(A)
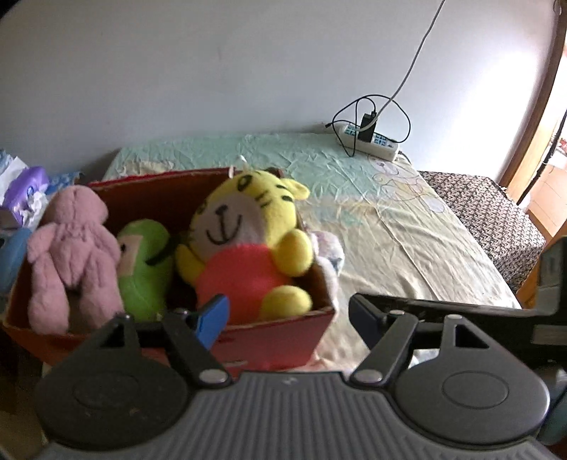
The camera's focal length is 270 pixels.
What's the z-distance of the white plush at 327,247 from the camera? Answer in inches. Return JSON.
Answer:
{"result_in": 11.5}
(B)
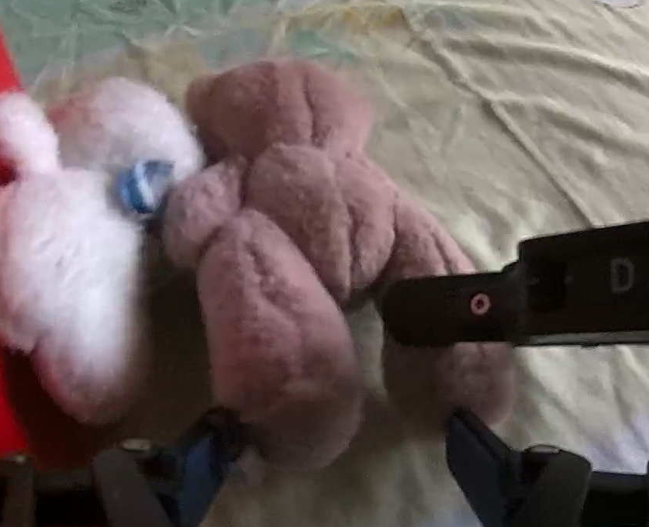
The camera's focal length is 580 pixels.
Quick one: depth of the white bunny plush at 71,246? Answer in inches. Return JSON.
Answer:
{"result_in": 5.3}
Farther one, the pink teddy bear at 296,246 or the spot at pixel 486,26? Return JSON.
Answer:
{"result": "spot at pixel 486,26"}
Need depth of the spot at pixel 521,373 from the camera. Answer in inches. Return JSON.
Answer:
{"result_in": 7.3}
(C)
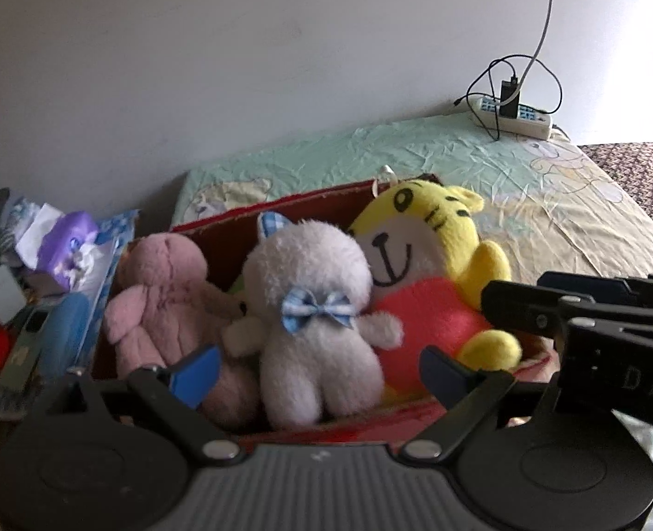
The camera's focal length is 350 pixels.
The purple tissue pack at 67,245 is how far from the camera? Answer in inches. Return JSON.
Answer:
{"result_in": 17.7}
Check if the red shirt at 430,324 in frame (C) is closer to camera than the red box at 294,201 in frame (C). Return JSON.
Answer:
{"result": true}
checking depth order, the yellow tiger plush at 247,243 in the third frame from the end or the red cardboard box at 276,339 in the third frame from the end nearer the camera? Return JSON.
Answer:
{"result": "red cardboard box"}
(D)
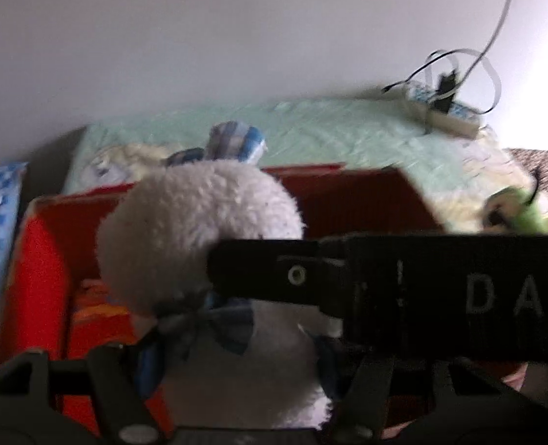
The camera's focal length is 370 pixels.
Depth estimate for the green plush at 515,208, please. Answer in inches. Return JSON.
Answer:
{"result_in": 11.0}
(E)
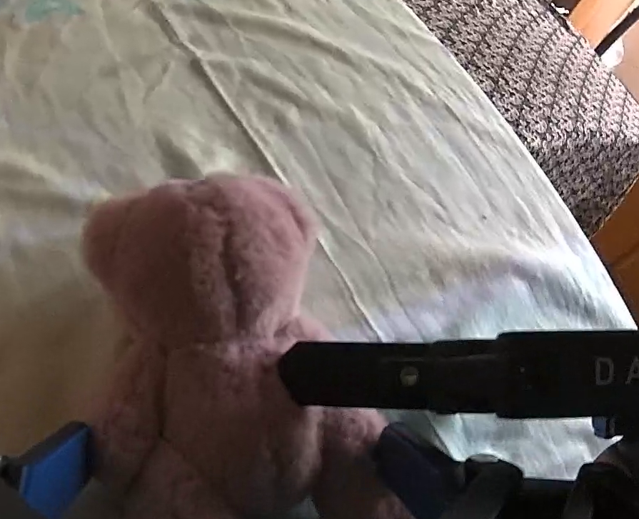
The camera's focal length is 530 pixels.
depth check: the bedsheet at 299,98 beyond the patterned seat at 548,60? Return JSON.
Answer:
{"result": false}
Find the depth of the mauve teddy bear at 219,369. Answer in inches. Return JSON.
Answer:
{"result_in": 5.0}
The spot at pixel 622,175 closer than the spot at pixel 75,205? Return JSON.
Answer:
{"result": false}
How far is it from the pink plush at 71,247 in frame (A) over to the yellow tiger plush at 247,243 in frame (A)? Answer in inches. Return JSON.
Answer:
{"result_in": 6.1}
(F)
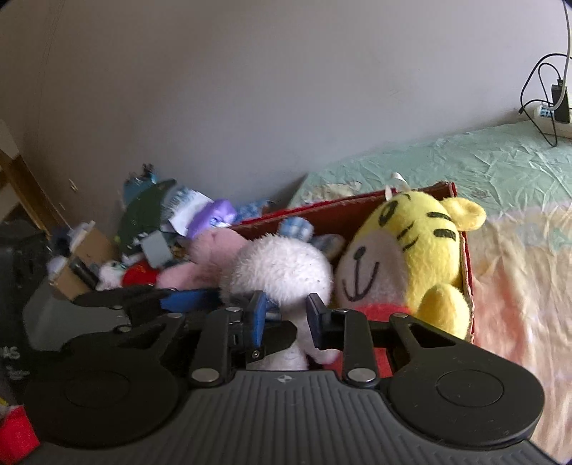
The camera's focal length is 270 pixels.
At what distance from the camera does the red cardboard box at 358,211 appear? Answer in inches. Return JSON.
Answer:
{"result_in": 9.2}
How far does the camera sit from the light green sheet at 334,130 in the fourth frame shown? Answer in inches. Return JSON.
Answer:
{"result_in": 22.3}
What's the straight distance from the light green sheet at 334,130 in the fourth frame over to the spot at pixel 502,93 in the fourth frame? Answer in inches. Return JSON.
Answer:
{"result_in": 21.1}
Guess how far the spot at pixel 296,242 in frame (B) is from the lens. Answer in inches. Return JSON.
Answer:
{"result_in": 6.5}
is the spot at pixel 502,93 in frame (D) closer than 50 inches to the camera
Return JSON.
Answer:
{"result": true}
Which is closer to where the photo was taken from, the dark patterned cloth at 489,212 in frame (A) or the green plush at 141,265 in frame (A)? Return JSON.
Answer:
{"result": "green plush"}
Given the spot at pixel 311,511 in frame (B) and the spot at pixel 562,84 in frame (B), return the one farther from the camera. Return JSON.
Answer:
{"result": "spot at pixel 562,84 in frame (B)"}
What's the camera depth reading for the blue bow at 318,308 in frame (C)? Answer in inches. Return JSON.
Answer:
{"result_in": 7.1}
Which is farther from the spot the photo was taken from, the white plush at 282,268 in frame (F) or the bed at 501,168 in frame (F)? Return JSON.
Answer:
{"result": "bed"}
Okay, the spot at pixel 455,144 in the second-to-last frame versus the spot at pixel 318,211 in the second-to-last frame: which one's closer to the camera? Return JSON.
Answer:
{"result": "spot at pixel 318,211 in the second-to-last frame"}
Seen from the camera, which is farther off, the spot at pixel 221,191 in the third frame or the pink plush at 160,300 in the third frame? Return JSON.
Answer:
{"result": "spot at pixel 221,191 in the third frame"}
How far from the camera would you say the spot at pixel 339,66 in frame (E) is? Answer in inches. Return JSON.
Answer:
{"result_in": 12.0}
